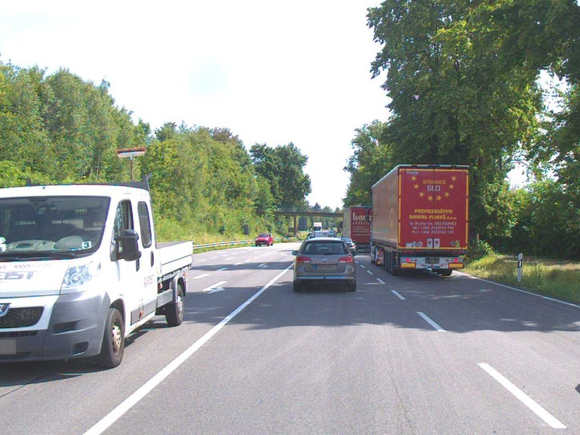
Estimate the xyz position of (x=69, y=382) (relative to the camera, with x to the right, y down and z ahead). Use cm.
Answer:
(-228, 164, 773)

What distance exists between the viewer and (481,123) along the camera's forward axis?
43513mm

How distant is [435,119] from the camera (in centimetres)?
4134

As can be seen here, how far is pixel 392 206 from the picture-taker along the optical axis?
93.4 feet

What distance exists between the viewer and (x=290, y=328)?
12050mm

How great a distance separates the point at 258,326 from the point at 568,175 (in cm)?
3141

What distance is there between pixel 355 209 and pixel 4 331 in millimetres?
56404

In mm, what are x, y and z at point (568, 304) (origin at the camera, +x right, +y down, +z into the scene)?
(6525, 1925, 16583)

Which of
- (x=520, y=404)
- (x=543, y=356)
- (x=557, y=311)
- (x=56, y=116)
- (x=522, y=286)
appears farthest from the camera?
(x=56, y=116)

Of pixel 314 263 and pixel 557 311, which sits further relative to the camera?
pixel 314 263

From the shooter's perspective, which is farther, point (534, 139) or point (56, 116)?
point (56, 116)

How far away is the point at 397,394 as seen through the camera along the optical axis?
6.96 metres

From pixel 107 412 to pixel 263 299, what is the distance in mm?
11398

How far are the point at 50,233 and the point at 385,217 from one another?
2258 cm

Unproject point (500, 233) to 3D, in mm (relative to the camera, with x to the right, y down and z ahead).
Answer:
(12413, 913, 42126)

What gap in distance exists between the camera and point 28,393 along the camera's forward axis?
7.27 metres

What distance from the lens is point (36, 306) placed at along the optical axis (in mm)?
7862

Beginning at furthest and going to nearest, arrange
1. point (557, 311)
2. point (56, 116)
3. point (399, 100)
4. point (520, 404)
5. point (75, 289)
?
point (56, 116), point (399, 100), point (557, 311), point (75, 289), point (520, 404)

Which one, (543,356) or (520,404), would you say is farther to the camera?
(543,356)

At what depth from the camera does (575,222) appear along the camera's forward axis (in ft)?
114

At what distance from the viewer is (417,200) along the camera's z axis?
25.5 metres

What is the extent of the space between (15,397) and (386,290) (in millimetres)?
14120

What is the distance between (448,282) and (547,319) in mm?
10512
